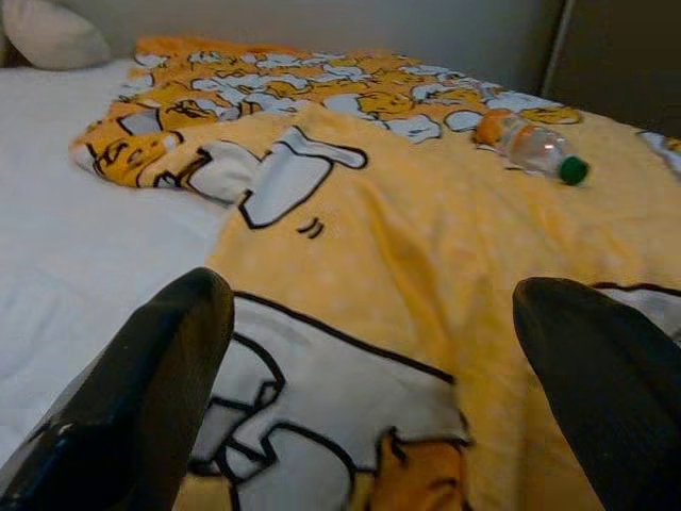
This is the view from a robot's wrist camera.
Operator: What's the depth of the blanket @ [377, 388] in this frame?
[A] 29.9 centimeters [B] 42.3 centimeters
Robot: A
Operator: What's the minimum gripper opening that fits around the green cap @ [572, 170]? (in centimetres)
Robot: 2.8 centimeters
